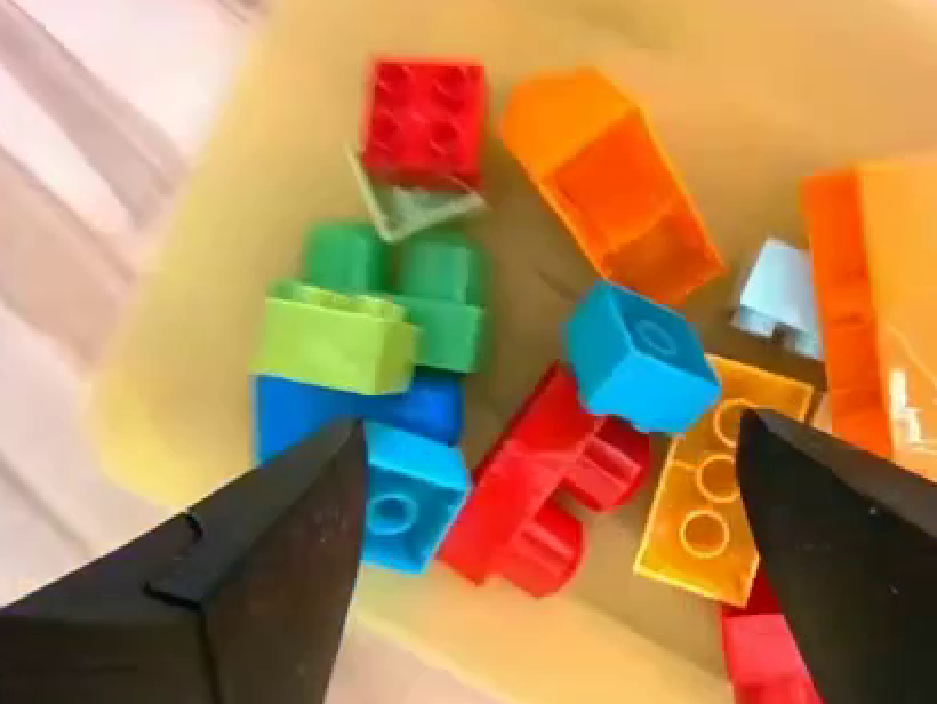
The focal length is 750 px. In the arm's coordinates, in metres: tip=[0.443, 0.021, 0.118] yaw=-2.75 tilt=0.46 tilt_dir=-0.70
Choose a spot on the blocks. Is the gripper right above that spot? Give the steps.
Blocks: at (652, 366)
Spot straight below the gripper: (615, 416)
Offset right in the picture ≈ 0.009 m
Offset up in the picture ≈ 0.012 m
Picture right, in the arm's axes = (cos(yaw), sin(yaw)) = (cos(-2.75), sin(-2.75)) = (-0.924, -0.382)
Picture up, in the arm's axes = (-sin(yaw), cos(yaw)) = (0.382, -0.924)
Move = offset right · picture right + offset up · picture up = 0.009 · (-0.924, -0.382) + 0.012 · (0.382, -0.924) = (-0.004, -0.015) m
Target = tip + move = (0.443, 0.021) + (-0.004, -0.015) = (0.439, 0.006) m
Length of the move = √((-0.004)² + (-0.015)²) = 0.016 m
Lined up (within 0.02 m)? 0.016 < 0.02, so yes
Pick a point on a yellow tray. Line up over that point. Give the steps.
Yellow tray: at (181, 344)
Spot straight below the gripper: (615, 416)
Offset right in the picture ≈ -0.152 m
Offset up in the picture ≈ 0.020 m
Picture right, in the arm's axes = (cos(yaw), sin(yaw)) = (cos(-2.75), sin(-2.75)) = (-0.924, -0.382)
Picture up, in the arm's axes = (-sin(yaw), cos(yaw)) = (0.382, -0.924)
Move = offset right · picture right + offset up · picture up = -0.152 · (-0.924, -0.382) + 0.020 · (0.382, -0.924) = (0.148, 0.040) m
Target = tip + move = (0.443, 0.021) + (0.148, 0.040) = (0.591, 0.061) m
Length of the move = √(0.148² + 0.040²) = 0.153 m
Lined up already (within 0.02 m)? 0.153 ≥ 0.02, so no
